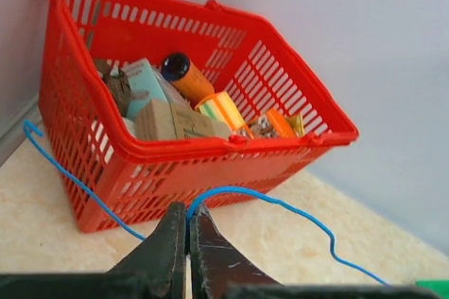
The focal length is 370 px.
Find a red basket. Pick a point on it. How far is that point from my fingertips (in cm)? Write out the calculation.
Where the fingertips would meet: at (189, 211), depth ≈ 14.9 cm
Red basket: at (192, 149), depth ≈ 38.2 cm
Ahead = object depth − fingertip depth = 38.2 − 14.9 = 23.3 cm
Right of the fingertips ≈ 0.4 cm
Down from the fingertips ≈ -3.4 cm
Total distance = √(ahead² + right² + down²) = √(23.3² + 0.4² + (-3.4)²) = 23.6 cm
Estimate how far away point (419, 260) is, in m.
0.922
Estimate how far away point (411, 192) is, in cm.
91.9
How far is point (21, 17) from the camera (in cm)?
47.2
